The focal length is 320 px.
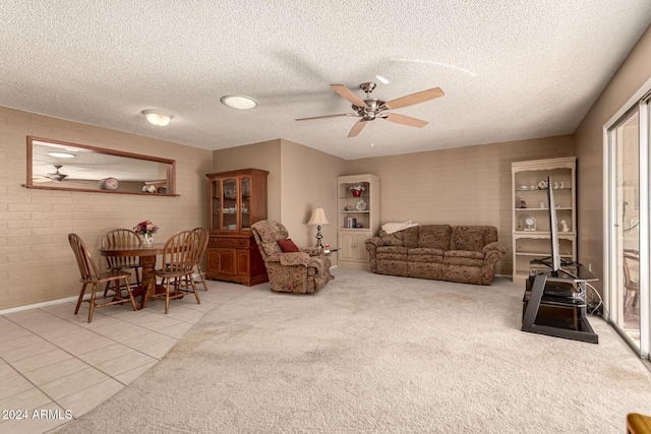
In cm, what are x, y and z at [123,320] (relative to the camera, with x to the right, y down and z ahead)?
(-214, 110, 335)

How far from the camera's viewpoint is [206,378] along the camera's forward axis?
208 centimetres

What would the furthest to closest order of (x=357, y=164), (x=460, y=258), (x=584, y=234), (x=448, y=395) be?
(x=357, y=164)
(x=460, y=258)
(x=584, y=234)
(x=448, y=395)

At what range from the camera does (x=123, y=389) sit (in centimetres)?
197

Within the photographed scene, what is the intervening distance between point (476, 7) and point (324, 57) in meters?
1.15

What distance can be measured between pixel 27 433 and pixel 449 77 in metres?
3.90

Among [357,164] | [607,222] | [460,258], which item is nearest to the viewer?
[607,222]

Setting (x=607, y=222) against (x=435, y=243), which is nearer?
(x=607, y=222)

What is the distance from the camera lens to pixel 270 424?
5.30 ft

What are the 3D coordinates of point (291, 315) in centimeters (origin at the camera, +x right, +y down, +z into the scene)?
(-37, 108, 345)

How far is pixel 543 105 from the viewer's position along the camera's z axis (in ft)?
12.4

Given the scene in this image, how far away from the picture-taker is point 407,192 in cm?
663

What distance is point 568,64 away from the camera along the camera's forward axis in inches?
109

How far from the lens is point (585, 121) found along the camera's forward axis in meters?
4.27

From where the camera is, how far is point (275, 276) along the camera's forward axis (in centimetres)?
453

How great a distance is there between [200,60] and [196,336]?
2.41 m

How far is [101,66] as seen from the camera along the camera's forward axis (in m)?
2.77

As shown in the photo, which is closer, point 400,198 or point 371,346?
point 371,346

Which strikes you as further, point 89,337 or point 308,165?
point 308,165

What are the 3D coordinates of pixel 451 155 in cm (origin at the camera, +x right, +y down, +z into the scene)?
(244, -121, 615)

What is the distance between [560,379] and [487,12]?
2.44 meters

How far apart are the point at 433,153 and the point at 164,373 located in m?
5.79

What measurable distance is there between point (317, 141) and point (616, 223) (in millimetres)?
4163
